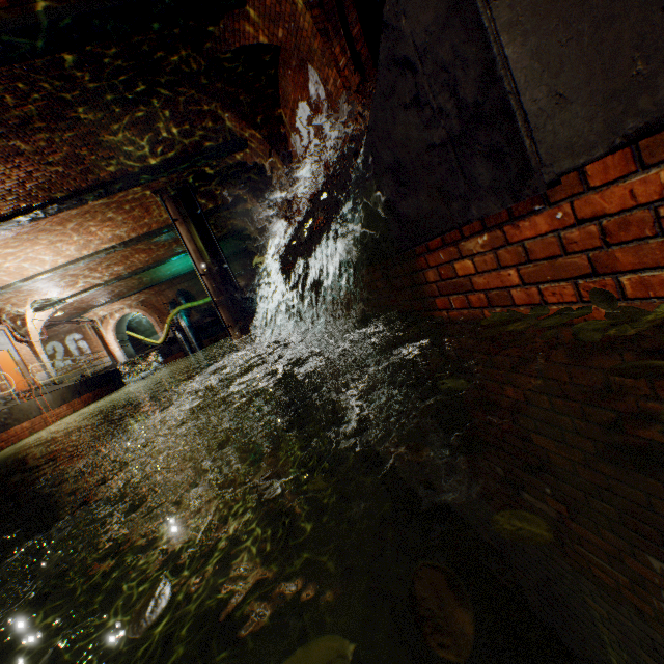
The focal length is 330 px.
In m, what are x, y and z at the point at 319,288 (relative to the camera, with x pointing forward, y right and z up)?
(4.76, -0.19, 0.62)

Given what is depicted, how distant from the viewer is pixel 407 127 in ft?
5.29

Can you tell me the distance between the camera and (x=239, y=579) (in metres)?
6.67

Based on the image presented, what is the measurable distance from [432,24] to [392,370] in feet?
11.6

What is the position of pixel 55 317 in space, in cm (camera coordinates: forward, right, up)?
(2134, -1778, 90)

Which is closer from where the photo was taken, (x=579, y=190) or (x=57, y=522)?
(x=579, y=190)

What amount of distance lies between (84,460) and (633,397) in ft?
58.8

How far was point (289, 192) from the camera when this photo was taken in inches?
565

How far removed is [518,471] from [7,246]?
49.9 feet

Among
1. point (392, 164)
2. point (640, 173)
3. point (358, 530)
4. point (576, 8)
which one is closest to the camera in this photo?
point (576, 8)

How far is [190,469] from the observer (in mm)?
14023

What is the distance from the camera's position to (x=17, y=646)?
7047mm

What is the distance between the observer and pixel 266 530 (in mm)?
7664

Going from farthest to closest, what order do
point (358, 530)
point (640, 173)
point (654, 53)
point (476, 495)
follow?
point (358, 530), point (476, 495), point (640, 173), point (654, 53)

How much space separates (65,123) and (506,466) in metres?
10.1

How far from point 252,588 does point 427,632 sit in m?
7.29

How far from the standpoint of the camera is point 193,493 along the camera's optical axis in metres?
11.7

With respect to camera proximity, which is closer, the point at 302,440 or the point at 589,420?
the point at 589,420

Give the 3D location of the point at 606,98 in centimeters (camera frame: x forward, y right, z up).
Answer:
(90, 74, 63)

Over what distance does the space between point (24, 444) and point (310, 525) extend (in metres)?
11.1

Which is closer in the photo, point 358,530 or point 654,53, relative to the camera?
point 654,53

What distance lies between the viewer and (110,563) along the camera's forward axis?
9.12 meters

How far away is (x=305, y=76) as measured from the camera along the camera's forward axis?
7.31m
